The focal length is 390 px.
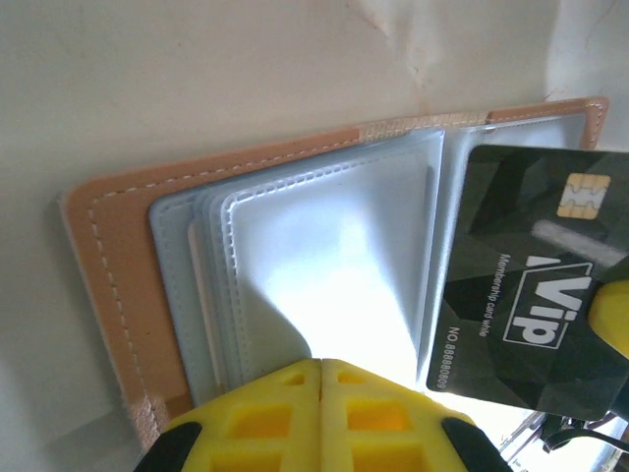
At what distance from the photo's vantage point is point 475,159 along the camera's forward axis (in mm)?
96

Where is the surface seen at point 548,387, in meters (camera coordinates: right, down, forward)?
(0.070, 0.046, 0.115)

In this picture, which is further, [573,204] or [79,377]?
[573,204]

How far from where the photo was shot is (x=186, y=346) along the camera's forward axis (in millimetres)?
76

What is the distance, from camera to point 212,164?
0.07 metres

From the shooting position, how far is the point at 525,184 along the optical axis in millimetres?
94

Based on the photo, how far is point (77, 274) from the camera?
6.5cm

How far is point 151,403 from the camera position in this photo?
3.12 inches

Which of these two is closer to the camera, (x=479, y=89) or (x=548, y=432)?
(x=479, y=89)

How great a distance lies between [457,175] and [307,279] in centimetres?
4.8

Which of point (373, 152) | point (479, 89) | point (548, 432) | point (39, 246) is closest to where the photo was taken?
point (39, 246)

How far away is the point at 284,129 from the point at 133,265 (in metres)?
0.04

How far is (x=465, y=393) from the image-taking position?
0.12 m

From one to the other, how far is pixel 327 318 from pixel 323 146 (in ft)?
0.13

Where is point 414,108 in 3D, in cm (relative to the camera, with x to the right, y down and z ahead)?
(2.5, -3.2, 9.7)

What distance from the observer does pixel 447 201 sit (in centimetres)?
10.0

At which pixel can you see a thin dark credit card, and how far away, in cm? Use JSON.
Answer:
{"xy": [525, 295], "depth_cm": 10.5}

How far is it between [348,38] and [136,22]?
41 millimetres
